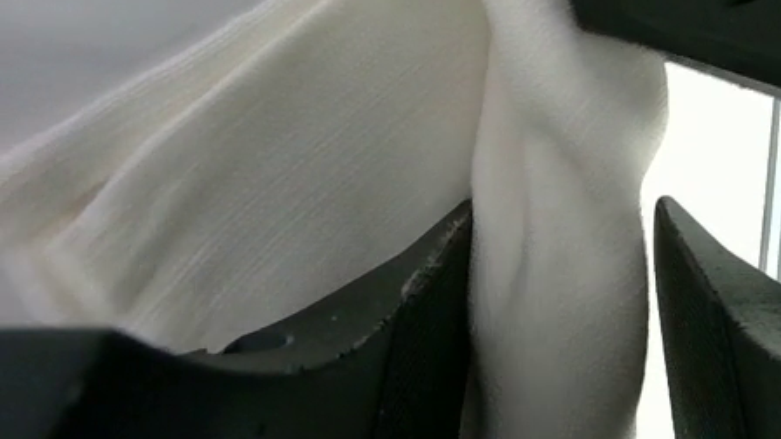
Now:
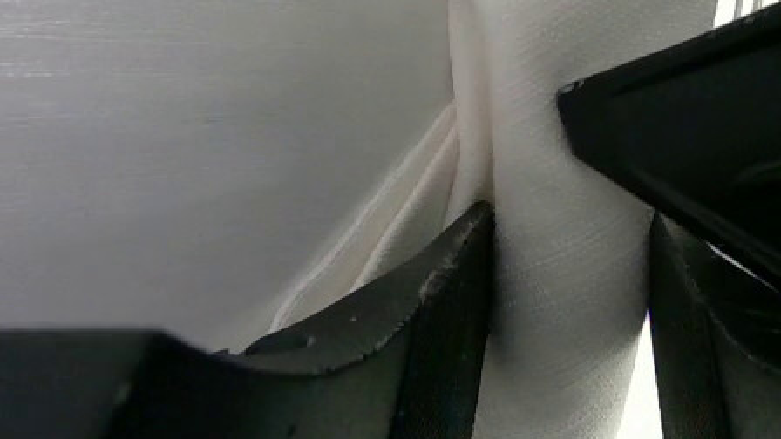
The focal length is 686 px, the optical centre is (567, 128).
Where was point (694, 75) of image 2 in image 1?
moved
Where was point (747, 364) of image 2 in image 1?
on the gripper
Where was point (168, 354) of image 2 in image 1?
on the gripper
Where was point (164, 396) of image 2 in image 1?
on the gripper
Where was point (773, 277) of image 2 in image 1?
moved
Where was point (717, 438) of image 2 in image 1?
on the gripper
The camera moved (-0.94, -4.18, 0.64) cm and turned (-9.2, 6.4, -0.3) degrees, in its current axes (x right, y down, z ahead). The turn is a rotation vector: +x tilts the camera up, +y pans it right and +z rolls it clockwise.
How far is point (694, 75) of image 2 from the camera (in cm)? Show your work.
Same point in image 1: it moved, so can't triangulate
Depth by eye ≈ 10.4 cm
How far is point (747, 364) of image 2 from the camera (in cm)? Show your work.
Same point in image 1: it moves with the camera, so can't triangulate
Depth by eye ≈ 6.5 cm
